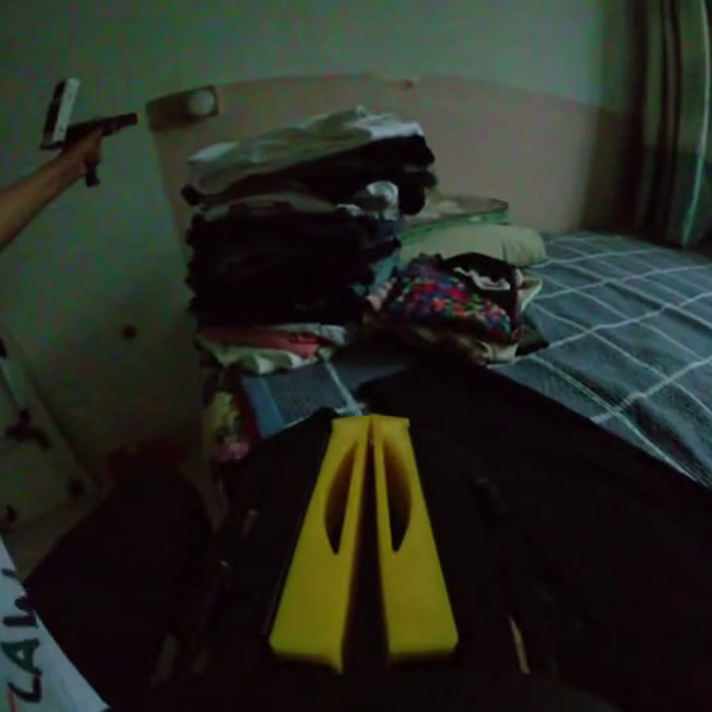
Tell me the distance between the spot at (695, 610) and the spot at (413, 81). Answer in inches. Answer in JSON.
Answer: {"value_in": 66.2}
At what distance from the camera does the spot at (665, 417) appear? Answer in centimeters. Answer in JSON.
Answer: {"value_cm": 50.5}
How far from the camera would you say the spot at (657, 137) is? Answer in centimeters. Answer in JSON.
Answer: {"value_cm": 143.4}
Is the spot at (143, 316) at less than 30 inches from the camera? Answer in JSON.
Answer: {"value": false}
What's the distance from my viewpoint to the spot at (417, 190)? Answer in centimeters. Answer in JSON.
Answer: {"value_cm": 84.7}
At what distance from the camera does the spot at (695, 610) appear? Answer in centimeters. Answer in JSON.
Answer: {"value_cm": 23.6}
